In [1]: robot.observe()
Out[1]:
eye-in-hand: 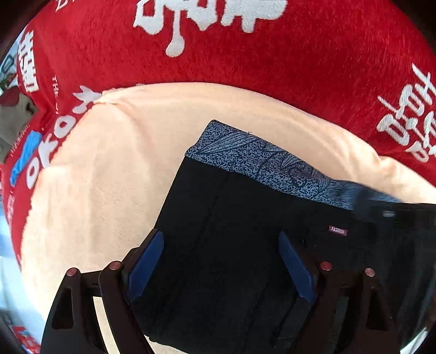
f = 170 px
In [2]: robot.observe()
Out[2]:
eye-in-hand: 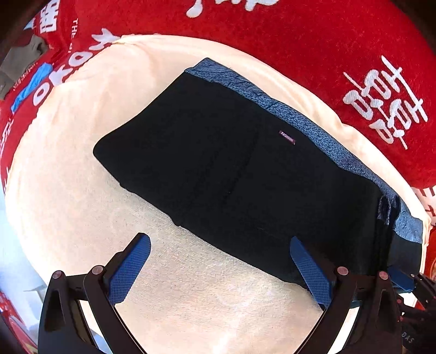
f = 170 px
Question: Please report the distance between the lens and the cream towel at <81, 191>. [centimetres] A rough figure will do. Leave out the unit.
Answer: 14

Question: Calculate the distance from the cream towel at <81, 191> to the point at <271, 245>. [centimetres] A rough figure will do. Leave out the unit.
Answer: 20

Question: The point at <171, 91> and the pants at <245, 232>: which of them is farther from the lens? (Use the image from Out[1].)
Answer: point at <171, 91>

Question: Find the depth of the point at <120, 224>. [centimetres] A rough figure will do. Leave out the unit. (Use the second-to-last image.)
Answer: 18

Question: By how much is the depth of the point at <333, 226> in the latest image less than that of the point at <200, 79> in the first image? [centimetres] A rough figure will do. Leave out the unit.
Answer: 5

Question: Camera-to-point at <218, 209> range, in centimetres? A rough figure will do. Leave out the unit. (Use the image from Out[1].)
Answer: 16

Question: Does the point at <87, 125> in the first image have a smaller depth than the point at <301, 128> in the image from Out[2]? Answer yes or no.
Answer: no

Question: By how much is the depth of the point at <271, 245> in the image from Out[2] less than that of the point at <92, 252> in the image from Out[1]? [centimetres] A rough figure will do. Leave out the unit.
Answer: 3

